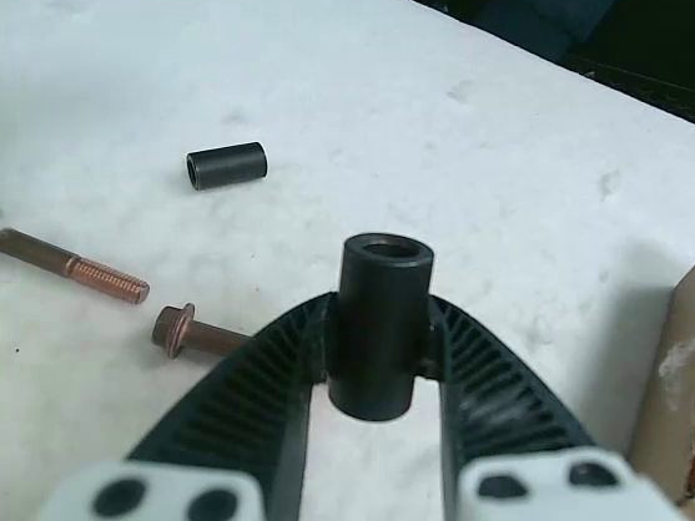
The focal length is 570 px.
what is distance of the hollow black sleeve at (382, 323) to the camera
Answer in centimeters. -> The z-distance from the camera to the hollow black sleeve at (382, 323) is 12.1 cm.
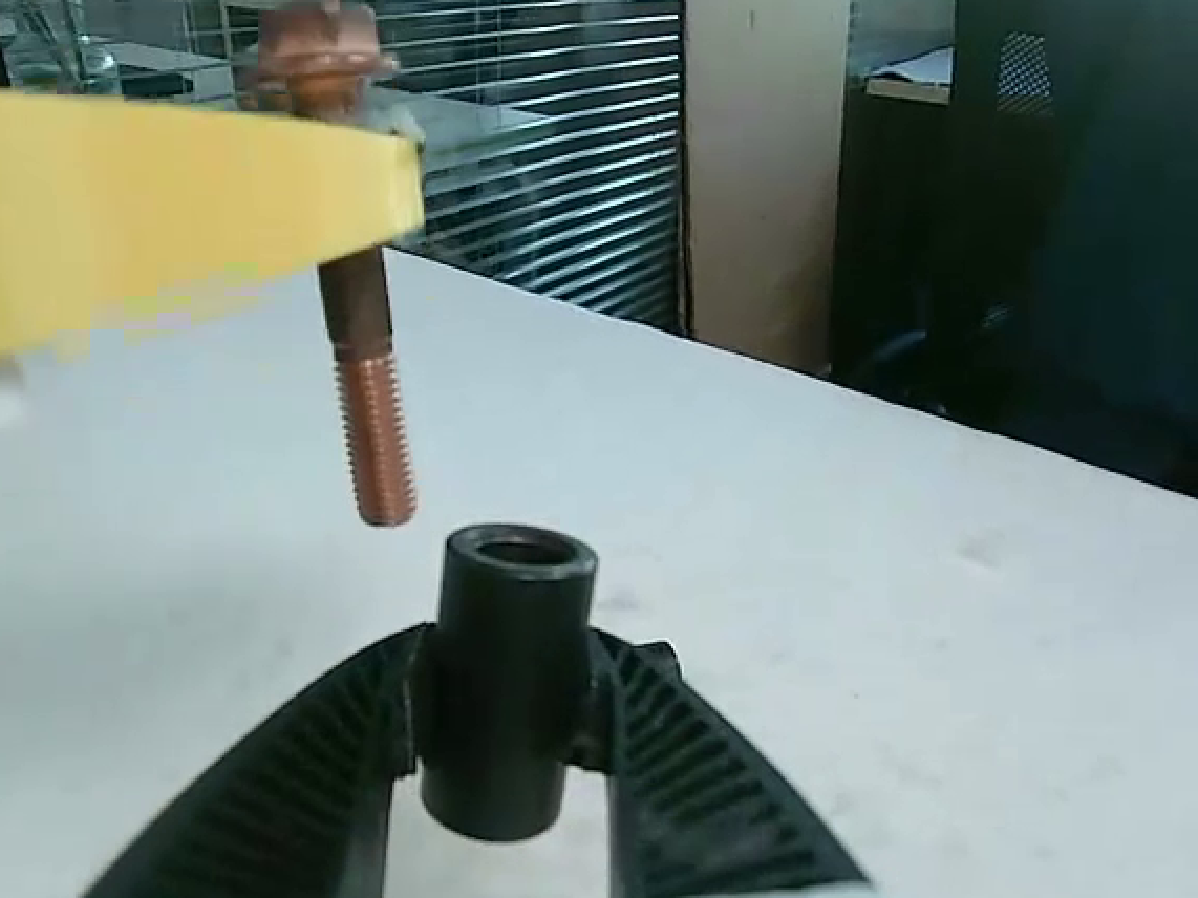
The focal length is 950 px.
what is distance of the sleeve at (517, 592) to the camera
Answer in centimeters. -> The z-distance from the camera to the sleeve at (517, 592) is 11.7 cm.
